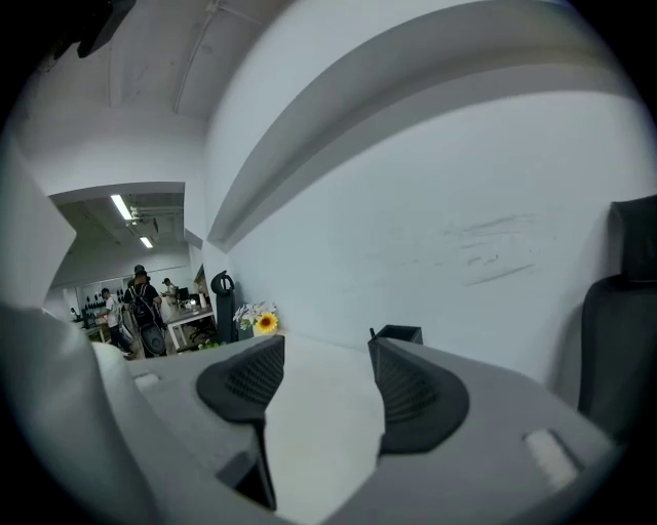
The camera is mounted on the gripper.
what depth is pixel (272,226) at
Close to 0.683m.
the depth at pixel (248,230)?
It's 0.861m away.
In terms of distance from the camera, does pixel (374,319) exceed pixel (430,200)? True or false?
true
Which one is closer up, pixel (238,182) or pixel (341,192)?
Pixel (341,192) is nearer.
Tell me how far it is between pixel (341,192) and pixel (374,319).
About 0.376m.
